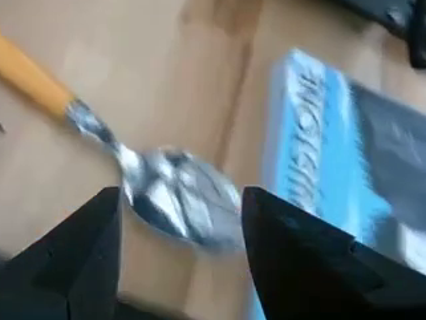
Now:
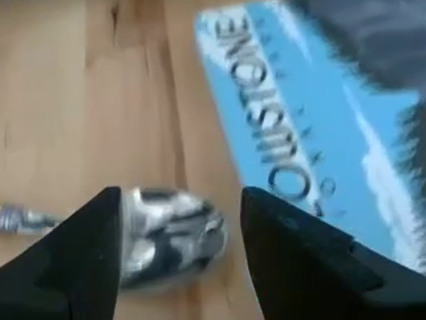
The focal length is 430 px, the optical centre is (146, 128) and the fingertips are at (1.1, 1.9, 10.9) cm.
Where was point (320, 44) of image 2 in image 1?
[355, 132]
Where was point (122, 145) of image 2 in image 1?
[186, 109]
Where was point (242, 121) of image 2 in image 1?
[286, 151]
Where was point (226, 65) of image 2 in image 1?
[295, 103]
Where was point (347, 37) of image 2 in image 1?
[372, 140]
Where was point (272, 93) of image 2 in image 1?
[314, 150]
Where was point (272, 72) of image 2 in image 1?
[321, 134]
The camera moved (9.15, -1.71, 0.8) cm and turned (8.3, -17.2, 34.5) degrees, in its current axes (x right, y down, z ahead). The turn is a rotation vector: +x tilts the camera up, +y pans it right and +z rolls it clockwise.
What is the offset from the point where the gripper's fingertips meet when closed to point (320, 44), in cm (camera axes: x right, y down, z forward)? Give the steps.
Same point in image 1: (355, 132)
Lens distortion: small
Without the rotation = (355, 132) rotated by (-8.3, 17.2, -34.5) degrees = (511, 11)
Disparity in x = 511 − 320 = 191 px
Pixels from centre = 511 − 146 = 365 px
Depth = (focal length × move right − pixels from centre × move ahead) / disparity = (430 × 9.15 − 365 × 0.8) / 191 = (3934.5 − 292) / 191 = 3642.5 / 191 = 19.1 cm
Right of the camera = (x − centre x) × depth / focal length = (320 − 146) × 19.1 / 430 = 7.7 cm
Down from the camera = (y − centre y) × depth / focal length = (44 − 128) × 19.1 / 430 = -3.7 cm
From the fingertips = (right, down, depth) − fingertips = (7.7, -3.7, 19.1) − (1.1, 1.9, 10.9) = (6.6, -5.6, 8.2) cm
Would closing now pinch that exact spot? no
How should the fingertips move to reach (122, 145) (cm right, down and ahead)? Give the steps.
Same point in image 1: (186, 109)
Lens distortion: small
Without the rotation = (186, 109) rotated by (-8.3, 17.2, -34.5) degrees = (315, 108)
Disparity in x = 315 − 122 = 193 px
Pixels from centre = 315 − 146 = 169 px
Depth = (focal length × move right − pixels from centre × move ahead) / disparity = (430 × 9.15 − 169 × 0.8) / 193 = (3934.5 − 135.2) / 193 = 3799.3 / 193 = 19.7 cm
Right of the camera = (x − centre x) × depth / focal length = (122 − 146) × 19.7 / 430 = -1.1 cm
Down from the camera = (y − centre y) × depth / focal length = (145 − 128) × 19.7 / 430 = 0.8 cm
From the fingertips = (right, down, depth) − fingertips = (-1.1, 0.8, 19.7) − (1.1, 1.9, 10.9) = (-2.2, -1.1, 8.8) cm
Would closing now pinch that exact spot? no
